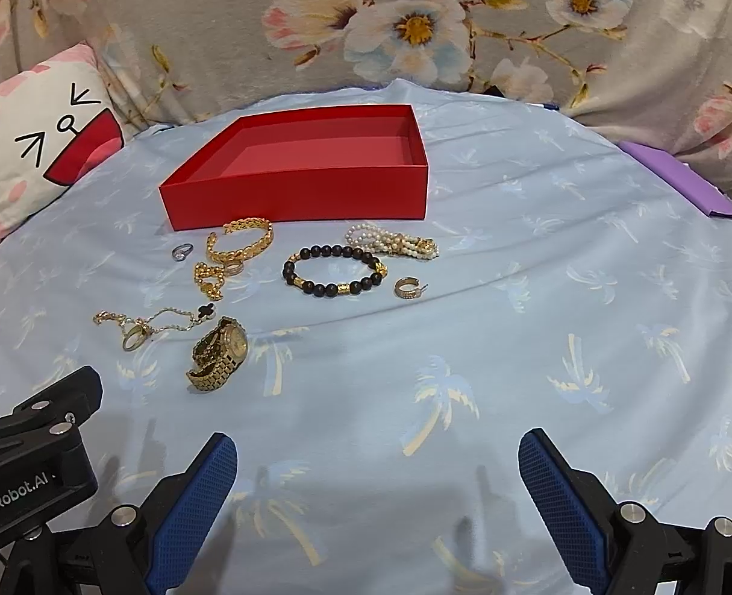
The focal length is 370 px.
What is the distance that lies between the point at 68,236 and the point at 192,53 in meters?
0.43

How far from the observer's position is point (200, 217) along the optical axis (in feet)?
1.04

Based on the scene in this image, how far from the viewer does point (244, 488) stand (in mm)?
146

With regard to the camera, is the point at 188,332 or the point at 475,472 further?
the point at 188,332

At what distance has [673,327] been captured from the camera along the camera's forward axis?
0.687 ft

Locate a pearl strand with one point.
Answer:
(394, 241)

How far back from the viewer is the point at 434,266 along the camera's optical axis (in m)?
0.26

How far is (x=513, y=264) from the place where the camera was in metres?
0.26

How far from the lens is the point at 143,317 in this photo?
0.776 feet

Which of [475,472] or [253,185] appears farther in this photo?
[253,185]

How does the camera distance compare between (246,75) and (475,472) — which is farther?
(246,75)

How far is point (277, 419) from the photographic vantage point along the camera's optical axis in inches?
6.86

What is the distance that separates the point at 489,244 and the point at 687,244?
0.870ft

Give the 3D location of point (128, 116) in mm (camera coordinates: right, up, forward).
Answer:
(-519, 411, 629)

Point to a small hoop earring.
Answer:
(408, 287)

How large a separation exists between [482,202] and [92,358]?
357mm

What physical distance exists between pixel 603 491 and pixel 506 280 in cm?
19.1

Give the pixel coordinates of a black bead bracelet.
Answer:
(335, 275)

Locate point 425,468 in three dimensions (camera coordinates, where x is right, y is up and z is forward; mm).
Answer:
(26, -76, 153)

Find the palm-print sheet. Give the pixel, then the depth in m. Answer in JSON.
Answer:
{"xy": [558, 305], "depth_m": 0.229}

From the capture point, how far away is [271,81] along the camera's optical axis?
613mm

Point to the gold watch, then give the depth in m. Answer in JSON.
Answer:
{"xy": [217, 355], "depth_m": 0.193}
